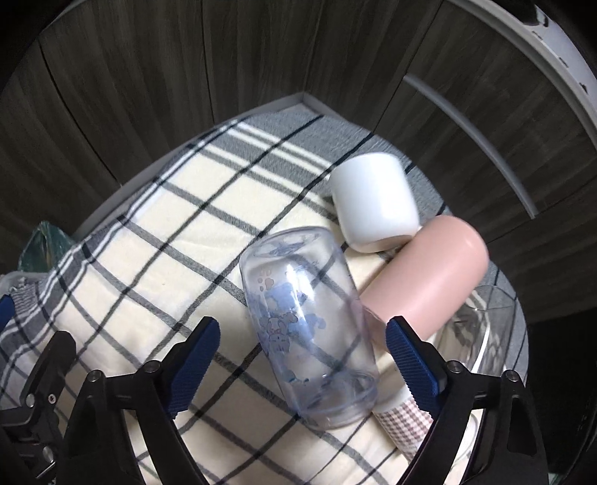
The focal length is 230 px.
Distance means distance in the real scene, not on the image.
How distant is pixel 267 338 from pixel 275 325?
11mm

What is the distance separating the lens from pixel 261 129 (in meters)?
0.232

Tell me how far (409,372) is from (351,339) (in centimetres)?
4.5

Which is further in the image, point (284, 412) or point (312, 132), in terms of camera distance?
point (312, 132)

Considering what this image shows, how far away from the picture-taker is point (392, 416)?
4.87 inches

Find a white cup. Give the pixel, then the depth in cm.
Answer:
(373, 202), 15.6 cm

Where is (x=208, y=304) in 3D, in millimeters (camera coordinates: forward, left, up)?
(170, 74, -38)

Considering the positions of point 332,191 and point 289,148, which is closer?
point 332,191

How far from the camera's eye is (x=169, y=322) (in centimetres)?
15.9

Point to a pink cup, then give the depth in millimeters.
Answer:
(429, 276), 140 millimeters

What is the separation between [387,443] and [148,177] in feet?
3.083

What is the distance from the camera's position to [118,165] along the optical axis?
50.7cm

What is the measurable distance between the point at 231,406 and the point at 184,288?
103 mm

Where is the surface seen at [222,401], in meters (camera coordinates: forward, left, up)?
(0.149, 0.064, -0.116)

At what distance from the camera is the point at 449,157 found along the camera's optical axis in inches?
22.55

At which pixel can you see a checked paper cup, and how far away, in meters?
[405,422], 0.118 meters

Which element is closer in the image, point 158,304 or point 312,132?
point 158,304

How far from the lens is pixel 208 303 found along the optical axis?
170 mm

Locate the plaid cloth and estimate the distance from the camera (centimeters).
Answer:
(149, 261), 17.1 centimeters

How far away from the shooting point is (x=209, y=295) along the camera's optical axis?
0.172m

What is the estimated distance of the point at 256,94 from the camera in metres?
0.703

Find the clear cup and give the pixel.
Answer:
(310, 328)
